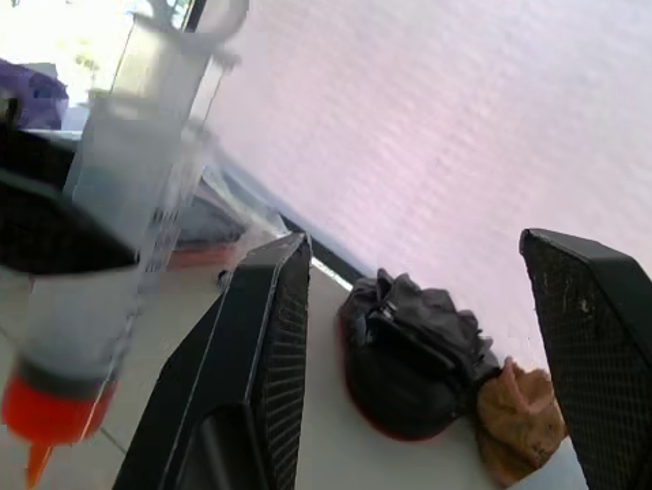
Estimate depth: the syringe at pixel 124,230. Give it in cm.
About 18.3 centimeters
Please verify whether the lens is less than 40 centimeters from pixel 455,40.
No
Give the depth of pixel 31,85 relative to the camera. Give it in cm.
About 61.1 centimeters
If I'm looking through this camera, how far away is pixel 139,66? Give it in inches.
About 6.9 inches
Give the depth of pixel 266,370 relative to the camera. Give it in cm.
About 6.5 centimeters
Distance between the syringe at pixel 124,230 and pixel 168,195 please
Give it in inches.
About 0.7 inches
